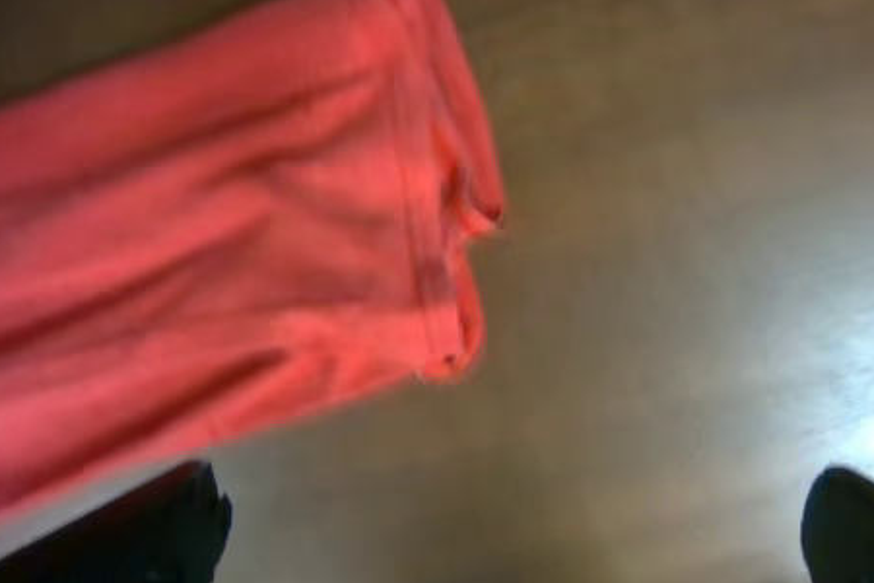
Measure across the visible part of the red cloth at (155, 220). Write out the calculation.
True size: about 18.6 cm
Endpoints: (106, 68), (227, 439)
Apparent size = sqrt((227 - 106)^2 + (439 - 68)^2) = 390 px
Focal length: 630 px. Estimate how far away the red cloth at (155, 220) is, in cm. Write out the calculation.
Distance = focal length * true size / apparent size = 630 * 18.6 / 390 = 30.0 cm
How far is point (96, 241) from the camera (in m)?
0.29
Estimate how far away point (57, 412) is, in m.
0.32
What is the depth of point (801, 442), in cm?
30.5
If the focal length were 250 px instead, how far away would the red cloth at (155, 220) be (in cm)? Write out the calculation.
Distance = focal length * true size / apparent size = 250 * 18.6 / 390 = 11.9 cm
